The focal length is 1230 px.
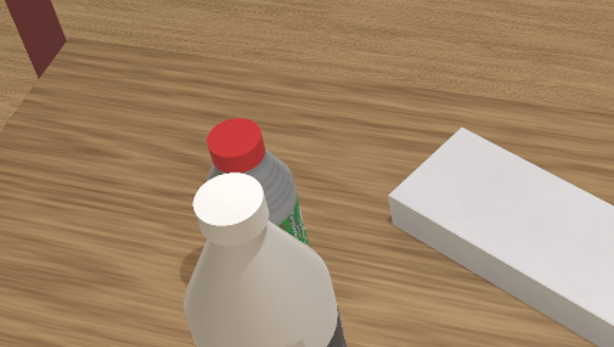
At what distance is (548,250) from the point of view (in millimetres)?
708

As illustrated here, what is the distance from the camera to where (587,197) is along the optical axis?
73.0cm

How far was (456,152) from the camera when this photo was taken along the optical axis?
0.773 m

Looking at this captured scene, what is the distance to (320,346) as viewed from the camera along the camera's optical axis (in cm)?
56.1

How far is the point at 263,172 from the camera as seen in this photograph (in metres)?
0.676

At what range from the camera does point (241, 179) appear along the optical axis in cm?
52.6

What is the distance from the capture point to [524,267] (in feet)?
2.303

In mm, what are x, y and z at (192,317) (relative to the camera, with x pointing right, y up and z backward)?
(-51, -65, -556)

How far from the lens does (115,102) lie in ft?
2.962

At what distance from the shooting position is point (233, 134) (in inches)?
26.46
